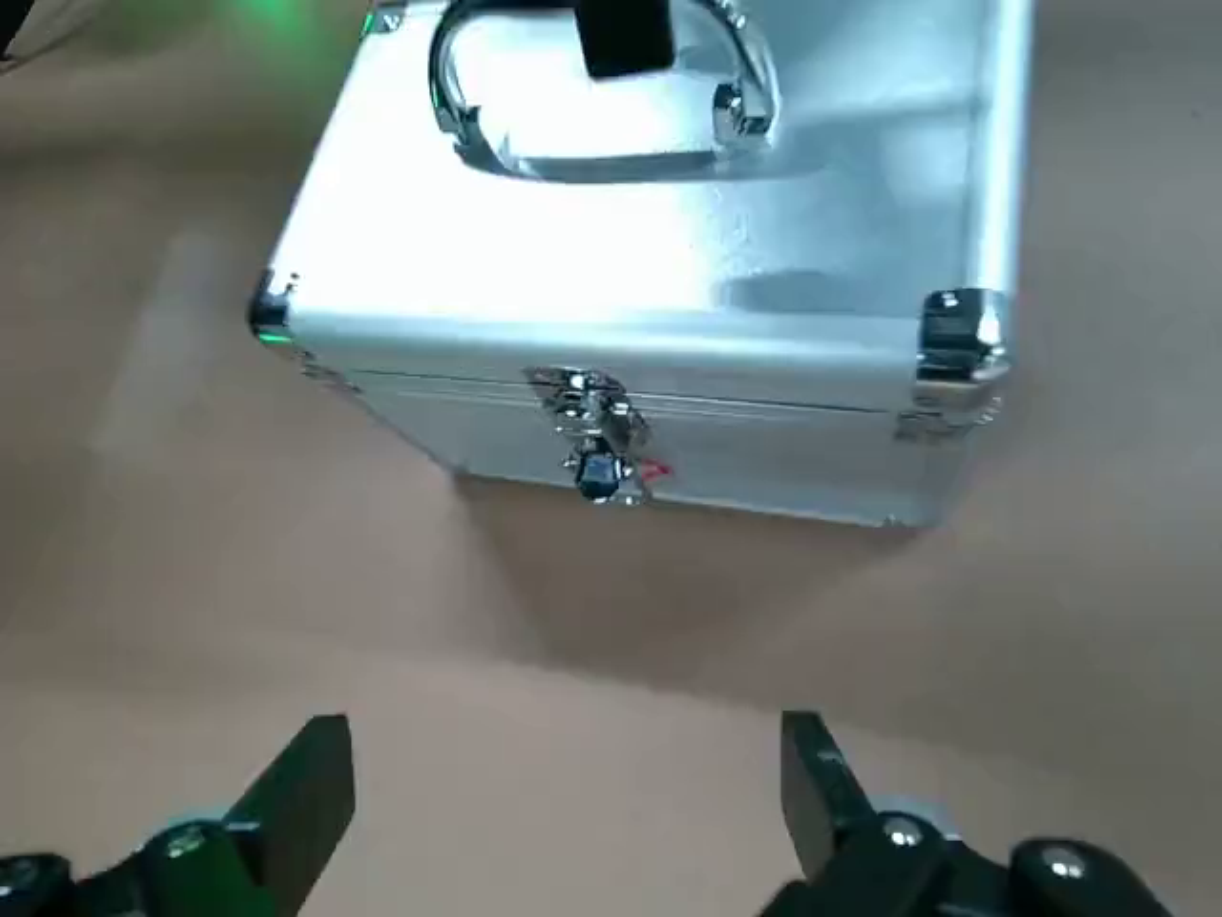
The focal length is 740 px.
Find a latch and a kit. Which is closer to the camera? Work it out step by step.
Latch: pixel (587, 405), depth ≈ 24.6 cm
Kit: pixel (642, 249), depth ≈ 22.0 cm
Comparison: 22.0 < 24.6
Closer: kit
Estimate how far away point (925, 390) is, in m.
0.196
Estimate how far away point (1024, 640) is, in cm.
29.3
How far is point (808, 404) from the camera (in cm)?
21.8
